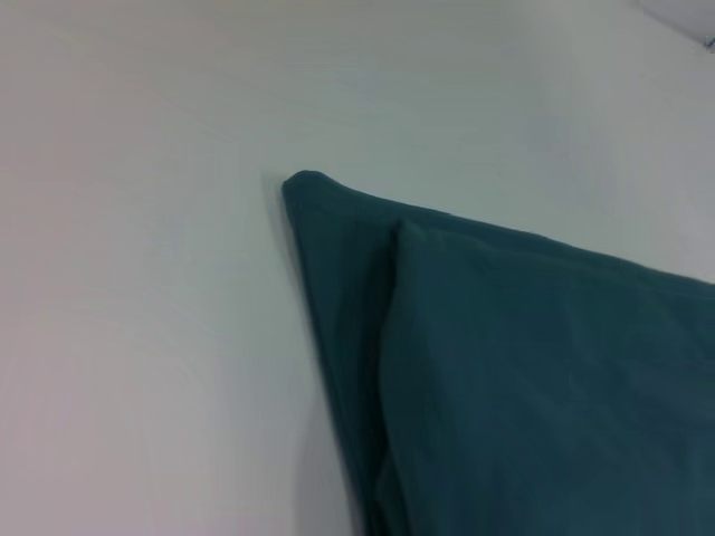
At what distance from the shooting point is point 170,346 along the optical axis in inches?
9.84

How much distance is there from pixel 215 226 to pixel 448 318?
0.392ft

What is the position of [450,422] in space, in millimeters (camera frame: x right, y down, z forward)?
(41, 61, 276)

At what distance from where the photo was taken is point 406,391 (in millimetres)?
277

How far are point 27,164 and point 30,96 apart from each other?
4.3 cm

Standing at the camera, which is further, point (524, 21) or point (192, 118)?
point (524, 21)

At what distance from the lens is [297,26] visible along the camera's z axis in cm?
46.5

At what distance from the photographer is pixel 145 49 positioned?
36.3 cm

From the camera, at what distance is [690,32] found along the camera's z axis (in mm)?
1117

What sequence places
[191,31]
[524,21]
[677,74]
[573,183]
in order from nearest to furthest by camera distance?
[191,31]
[573,183]
[524,21]
[677,74]

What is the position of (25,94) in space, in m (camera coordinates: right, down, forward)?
(-0.141, -0.078, 0.298)

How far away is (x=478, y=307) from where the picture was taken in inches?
13.88

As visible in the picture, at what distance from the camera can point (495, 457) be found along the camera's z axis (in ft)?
0.930

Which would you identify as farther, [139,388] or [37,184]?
[37,184]

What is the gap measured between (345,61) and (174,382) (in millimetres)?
295

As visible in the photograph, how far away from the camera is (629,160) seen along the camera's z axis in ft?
1.999

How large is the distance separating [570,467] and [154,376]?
18.6cm

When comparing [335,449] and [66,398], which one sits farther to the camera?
[335,449]

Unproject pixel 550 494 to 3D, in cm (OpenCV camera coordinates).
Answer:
(8.4, 9.4, 28.9)

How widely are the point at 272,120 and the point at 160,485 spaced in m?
0.222

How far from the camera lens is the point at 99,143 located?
30.0 cm

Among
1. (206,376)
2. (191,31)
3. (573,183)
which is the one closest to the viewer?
(206,376)

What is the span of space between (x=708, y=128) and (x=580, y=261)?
488mm
